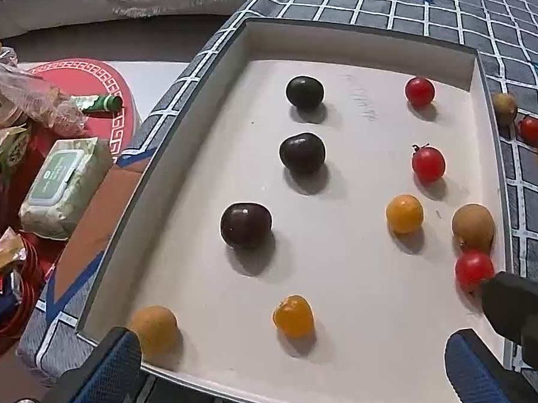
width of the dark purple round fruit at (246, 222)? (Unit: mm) About 28 millimetres
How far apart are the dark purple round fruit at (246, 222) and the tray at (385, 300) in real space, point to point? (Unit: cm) About 8.6 centimetres
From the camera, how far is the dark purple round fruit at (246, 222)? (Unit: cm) About 19.6 centimetres
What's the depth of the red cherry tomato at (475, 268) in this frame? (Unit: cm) About 18.0 centimetres
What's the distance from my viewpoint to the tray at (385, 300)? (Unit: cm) About 19.3 centimetres
